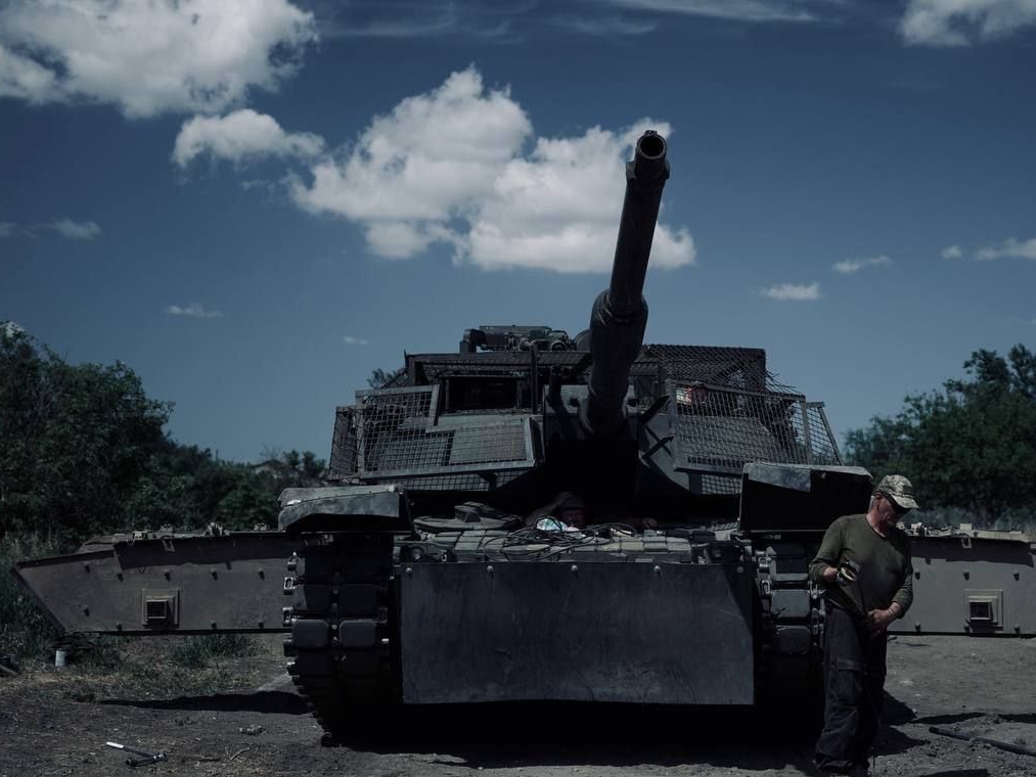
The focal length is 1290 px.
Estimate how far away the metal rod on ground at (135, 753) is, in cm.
657.0
